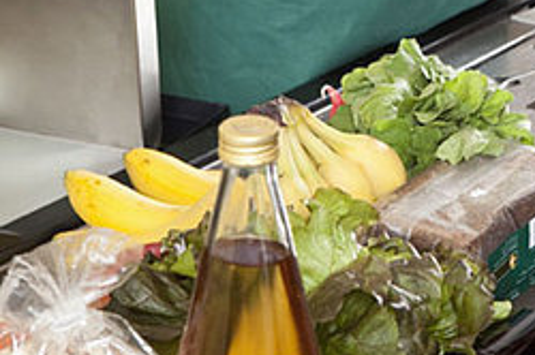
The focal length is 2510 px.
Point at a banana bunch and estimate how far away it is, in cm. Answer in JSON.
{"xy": [195, 189], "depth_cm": 189.3}
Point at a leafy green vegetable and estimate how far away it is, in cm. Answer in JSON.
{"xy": [349, 313], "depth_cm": 160.0}
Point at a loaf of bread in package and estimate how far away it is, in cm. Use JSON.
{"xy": [495, 214], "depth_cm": 178.0}
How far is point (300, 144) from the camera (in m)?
1.858
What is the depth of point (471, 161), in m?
1.884
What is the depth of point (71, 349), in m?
1.469
